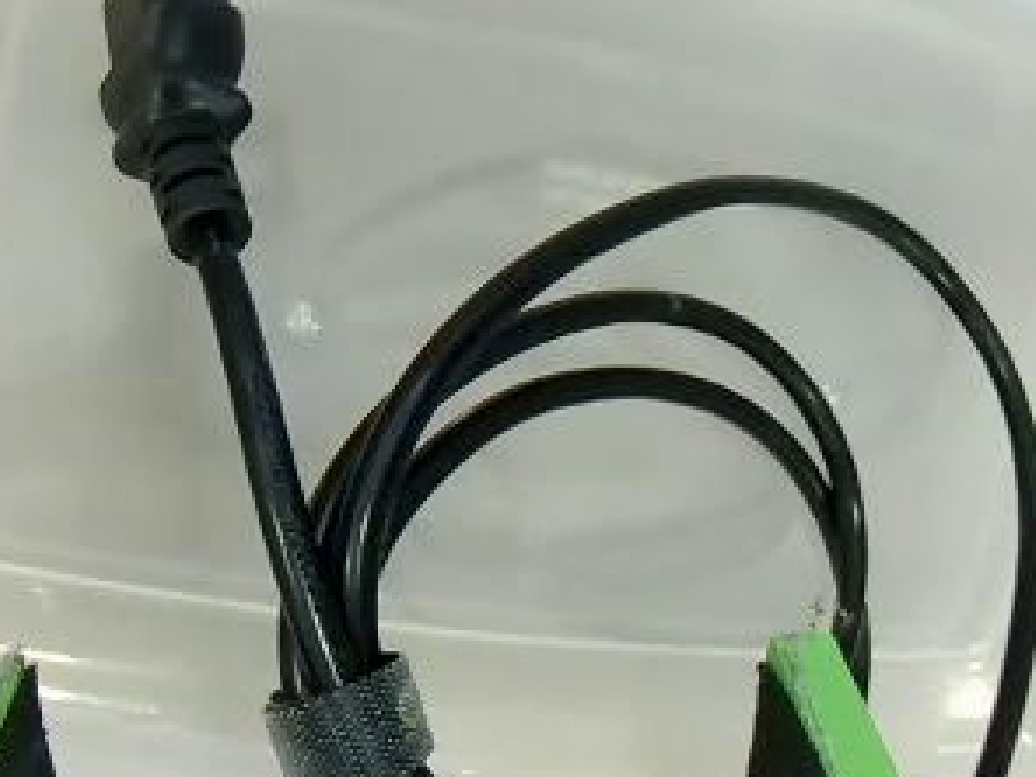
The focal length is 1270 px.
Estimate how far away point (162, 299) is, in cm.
23.8
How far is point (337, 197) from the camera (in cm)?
23.9
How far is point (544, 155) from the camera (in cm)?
24.2
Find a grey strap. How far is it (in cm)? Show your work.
Location: (355, 740)
Opposite edges: (281, 760), (420, 711)
Span in the image = √((420 − 281)² + (760 − 711)²) = 147 px
Physical span ≈ 1.7 cm
Distance = focal length × physical span / span in the image = 1270 × 1.7 / 147 = 14.7 cm
